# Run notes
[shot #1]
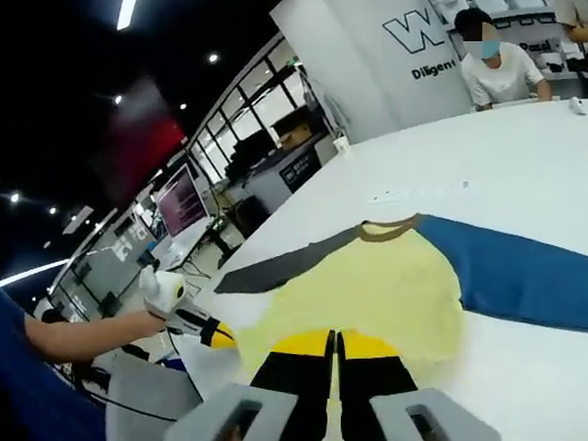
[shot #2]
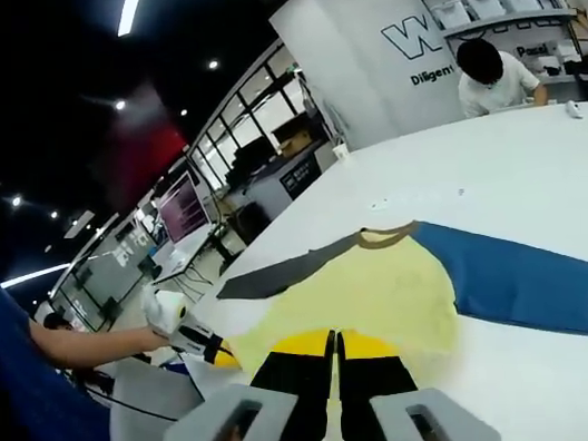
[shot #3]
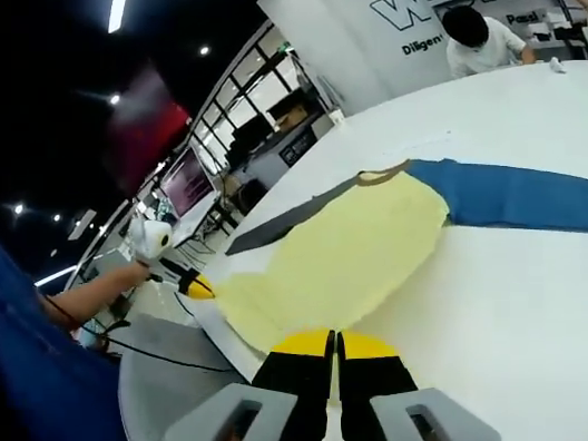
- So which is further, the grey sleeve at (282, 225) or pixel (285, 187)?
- Pixel (285, 187)
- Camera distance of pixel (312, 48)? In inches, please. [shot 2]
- 90.4 inches
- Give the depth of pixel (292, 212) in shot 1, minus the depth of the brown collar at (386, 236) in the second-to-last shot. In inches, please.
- 15.5 inches
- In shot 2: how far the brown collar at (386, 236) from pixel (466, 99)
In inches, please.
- 40.3 inches
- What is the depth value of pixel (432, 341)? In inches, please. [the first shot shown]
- 7.9 inches
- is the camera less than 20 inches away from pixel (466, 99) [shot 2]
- Nope
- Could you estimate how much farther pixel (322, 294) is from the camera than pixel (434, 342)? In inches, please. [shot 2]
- 7.8 inches
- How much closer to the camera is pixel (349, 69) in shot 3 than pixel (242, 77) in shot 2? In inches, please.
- 47.9 inches
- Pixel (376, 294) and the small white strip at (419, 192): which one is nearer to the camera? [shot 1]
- Pixel (376, 294)
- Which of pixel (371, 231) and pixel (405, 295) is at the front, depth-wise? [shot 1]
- Pixel (405, 295)
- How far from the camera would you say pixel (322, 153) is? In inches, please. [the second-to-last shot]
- 101.3 inches
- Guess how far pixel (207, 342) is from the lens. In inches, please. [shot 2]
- 14.1 inches
